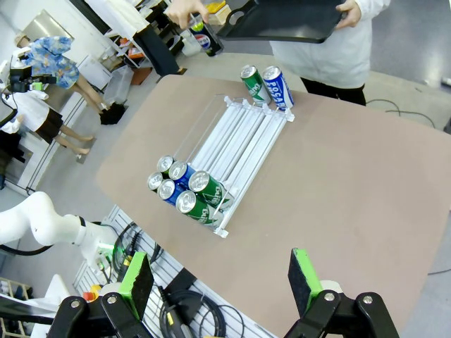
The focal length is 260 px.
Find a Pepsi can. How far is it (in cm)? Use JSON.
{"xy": [273, 77], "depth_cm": 61.5}
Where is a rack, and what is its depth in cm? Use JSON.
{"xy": [232, 148], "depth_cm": 73.4}
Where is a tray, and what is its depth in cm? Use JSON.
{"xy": [299, 26], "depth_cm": 58.2}
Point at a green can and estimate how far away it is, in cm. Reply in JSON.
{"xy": [251, 77], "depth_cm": 65.8}
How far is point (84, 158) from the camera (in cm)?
305.3
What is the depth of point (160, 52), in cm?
239.4
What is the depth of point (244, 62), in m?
2.317
